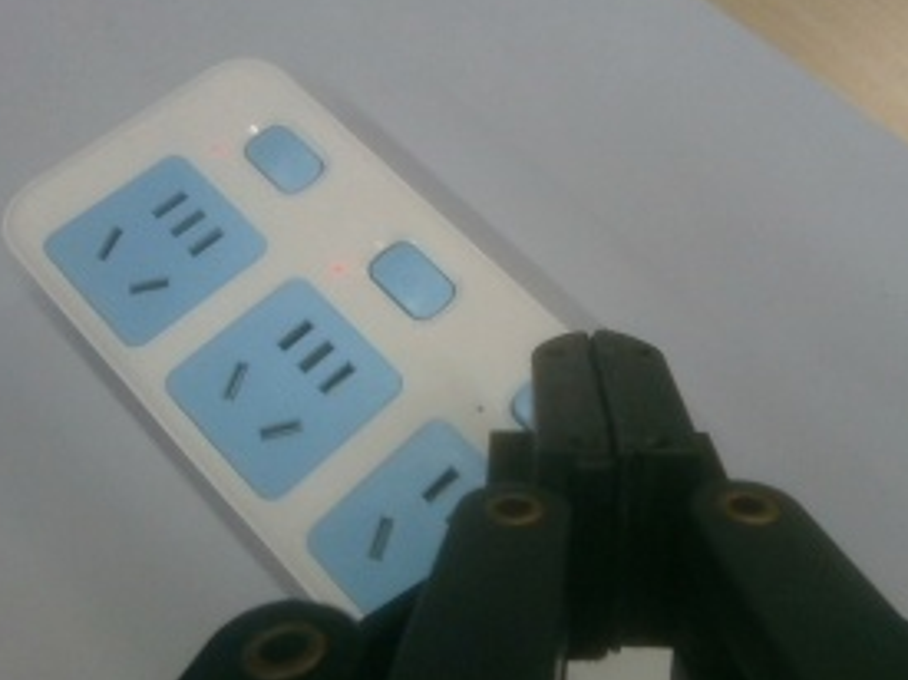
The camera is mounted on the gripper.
A mislabeled point sits on the small square blue button near (414, 282) although it was supposed to mark the power strip near (239, 335). Is the mistake an offset to the right or left? Answer: Right
If this photo were mirrored horizontally, which would appear on the right, the power strip near (239, 335) or the small square blue button near (414, 282)? Answer: The power strip
